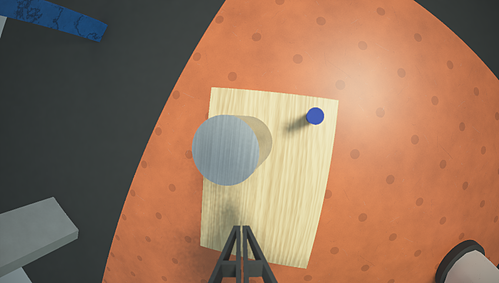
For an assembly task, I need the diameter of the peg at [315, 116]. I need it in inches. 0.4in.
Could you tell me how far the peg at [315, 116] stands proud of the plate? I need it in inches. 2.4in.
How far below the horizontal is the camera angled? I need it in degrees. 76°.
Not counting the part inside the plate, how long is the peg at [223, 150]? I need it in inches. 2.3in.
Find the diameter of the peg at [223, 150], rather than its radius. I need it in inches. 1.8in.
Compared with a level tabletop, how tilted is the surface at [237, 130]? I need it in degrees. 0°.
